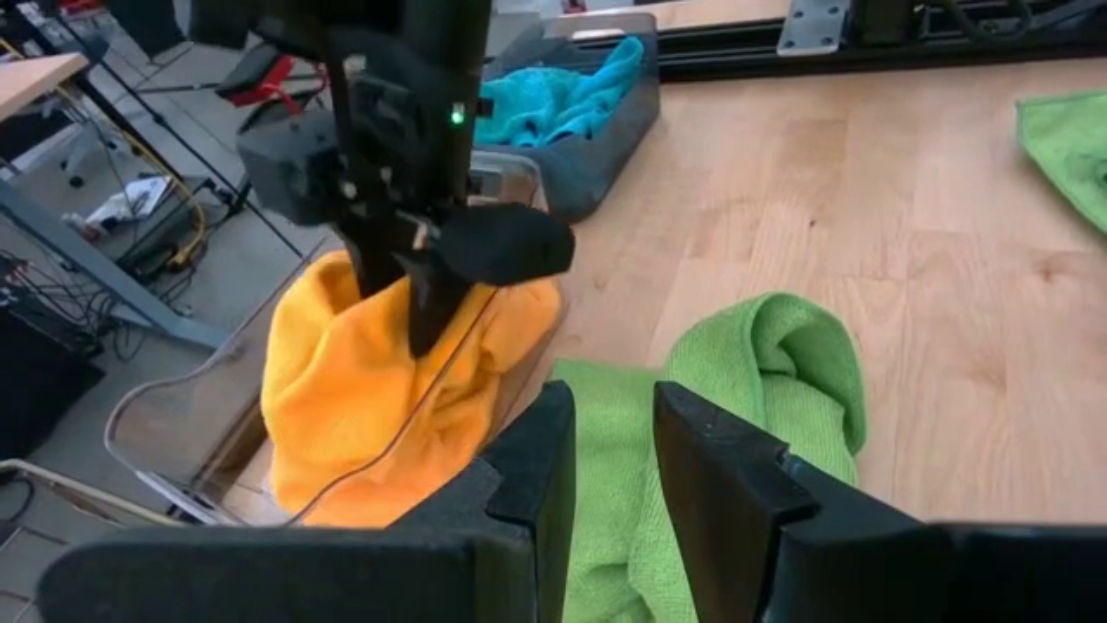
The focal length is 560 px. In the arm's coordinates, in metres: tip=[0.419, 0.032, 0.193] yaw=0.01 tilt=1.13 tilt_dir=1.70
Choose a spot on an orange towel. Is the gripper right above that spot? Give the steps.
Orange towel: pixel (343, 386)
Where the gripper would land: below the image
Gap right in the image ≈ -0.152 m
Gap up in the image ≈ 0.113 m
Image right, in the arm's axes = (cos(yaw), sin(yaw)) = (cos(0.01), sin(0.01)) = (1.000, 0.010)
Image up, in the arm's axes = (-sin(yaw), cos(yaw)) = (-0.010, 1.000)
Move = gap right × image right + gap up × image up = -0.152 × (1.000, 0.010) + 0.113 × (-0.010, 1.000) = (-0.153, 0.111) m
Goal = tip + move = (0.419, 0.032) + (-0.153, 0.111) = (0.266, 0.143) m
Distance to move = √((-0.153)² + 0.111²) = 0.189 m
Lined up (within 0.02 m)? 0.189 ≥ 0.02, so no
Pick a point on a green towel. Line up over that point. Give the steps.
Green towel: pixel (767, 360)
Where the gripper would land: below the image
Gap right in the image ≈ 0.059 m
Gap up in the image ≈ 0.111 m
Image right, in the arm's axes = (cos(yaw), sin(yaw)) = (cos(0.01), sin(0.01)) = (1.000, 0.010)
Image up, in the arm's axes = (-sin(yaw), cos(yaw)) = (-0.010, 1.000)
Move = gap right × image right + gap up × image up = 0.059 × (1.000, 0.010) + 0.111 × (-0.010, 1.000) = (0.058, 0.112) m
Goal = tip + move = (0.419, 0.032) + (0.058, 0.112) = (0.477, 0.144) m
Distance to move = √(0.058² + 0.112²) = 0.126 m
Lined up before moving (within 0.02 m)? 0.126 ≥ 0.02, so no
